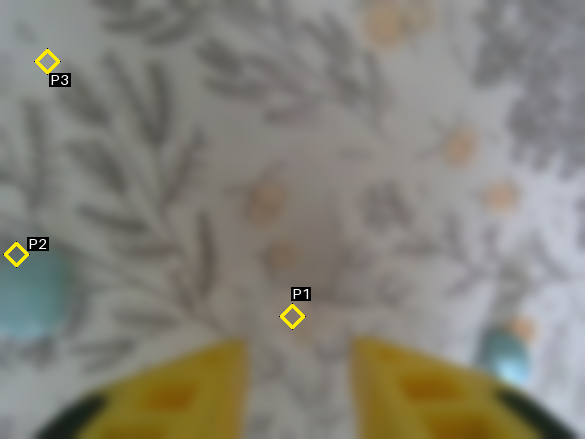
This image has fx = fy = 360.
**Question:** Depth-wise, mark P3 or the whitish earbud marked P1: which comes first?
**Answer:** Mark P3.

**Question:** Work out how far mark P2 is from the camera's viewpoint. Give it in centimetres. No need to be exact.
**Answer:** 9 centimetres.

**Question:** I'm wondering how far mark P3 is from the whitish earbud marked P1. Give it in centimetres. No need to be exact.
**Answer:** 10 centimetres.

